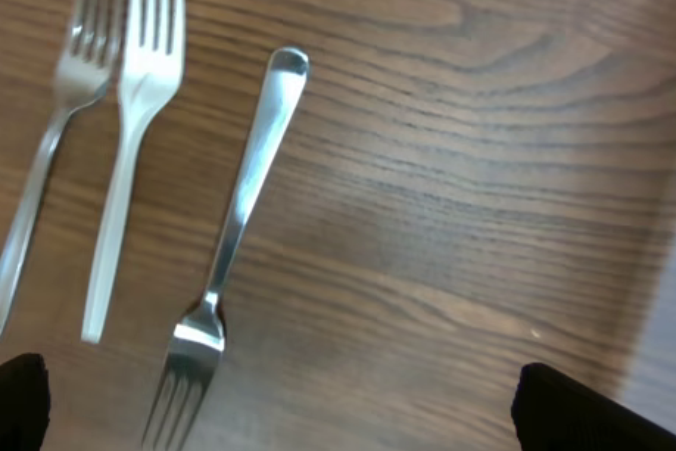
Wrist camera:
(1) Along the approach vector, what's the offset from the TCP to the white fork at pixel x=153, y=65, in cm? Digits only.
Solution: 14.7
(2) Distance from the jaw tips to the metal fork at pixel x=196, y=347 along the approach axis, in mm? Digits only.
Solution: 103
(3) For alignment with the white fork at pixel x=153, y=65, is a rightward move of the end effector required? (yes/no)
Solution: No.
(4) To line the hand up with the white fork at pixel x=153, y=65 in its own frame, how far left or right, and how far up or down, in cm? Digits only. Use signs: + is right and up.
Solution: (-5.7, 3.6)
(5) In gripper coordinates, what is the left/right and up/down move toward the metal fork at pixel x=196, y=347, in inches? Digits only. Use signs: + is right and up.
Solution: (-1.6, -3.4)
